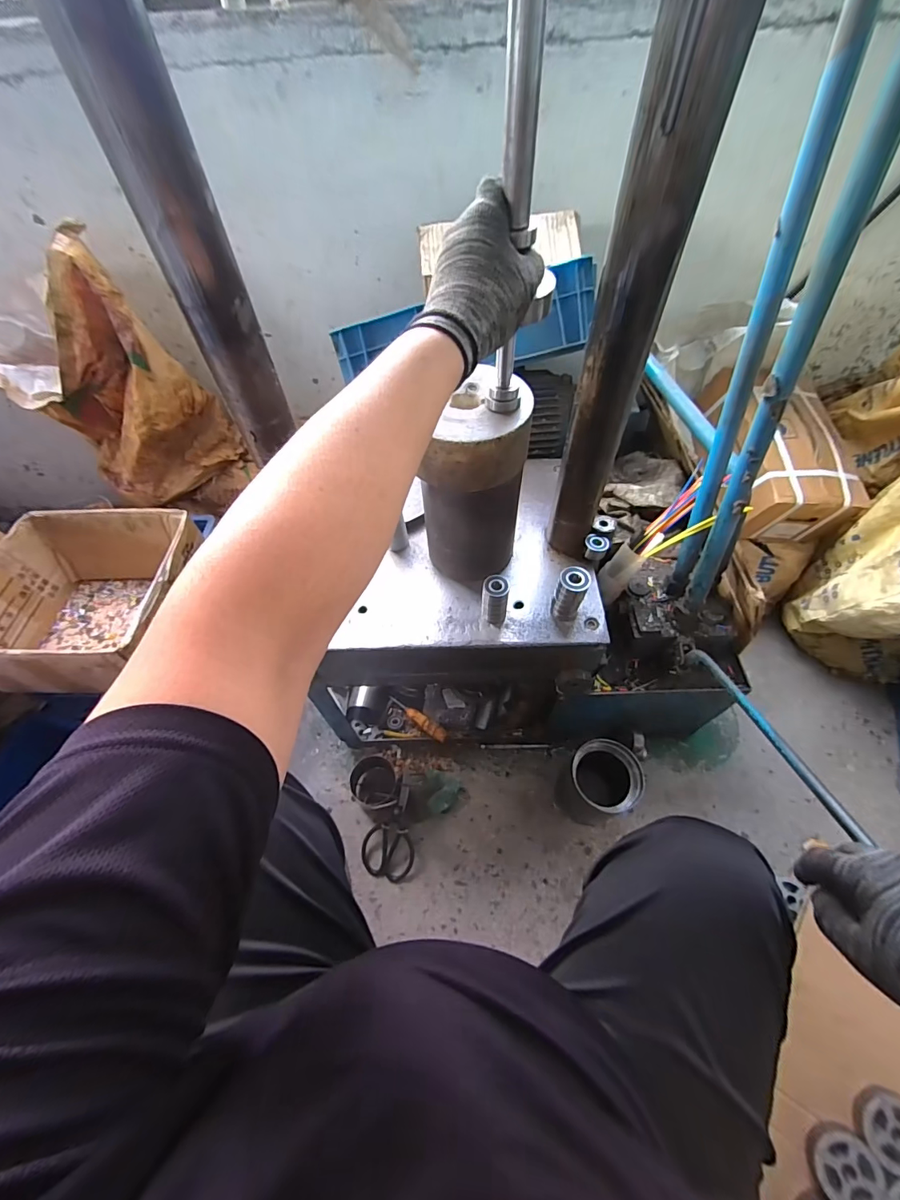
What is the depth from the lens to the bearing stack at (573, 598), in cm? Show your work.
Opposite edges: (579, 566), (561, 623)
Physical span parallel to the image plane ≈ 8.1 cm
Span in pixels = √((579 − 561)² + (623 − 566)²) = 60 px
Focal length ≈ 450 px
Depth = focal length × physical span ÷ span in pixels = 450 × 8.1 ÷ 60 = 60.8 cm
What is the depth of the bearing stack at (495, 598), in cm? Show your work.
Opposite edges: (497, 575), (492, 627)
Physical span parallel to the image plane ≈ 7.2 cm
Span in pixels = √((497 − 492)² + (627 − 575)²) = 52 px
Depth = focal length × physical span ÷ span in pixels = 450 × 7.2 ÷ 52 = 62.3 cm
